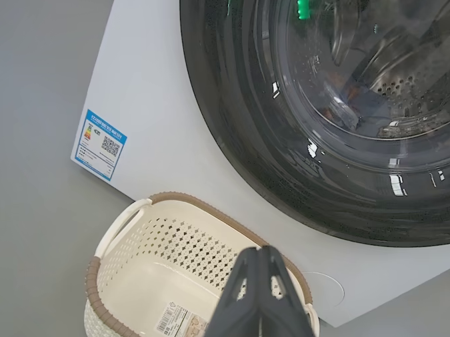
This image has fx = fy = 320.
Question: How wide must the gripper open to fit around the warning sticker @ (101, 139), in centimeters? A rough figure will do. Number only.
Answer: 7

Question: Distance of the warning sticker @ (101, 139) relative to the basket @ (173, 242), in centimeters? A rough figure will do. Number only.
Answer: 19

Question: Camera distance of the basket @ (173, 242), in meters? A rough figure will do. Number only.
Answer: 0.52

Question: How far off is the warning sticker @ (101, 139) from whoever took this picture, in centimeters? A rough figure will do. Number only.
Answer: 49

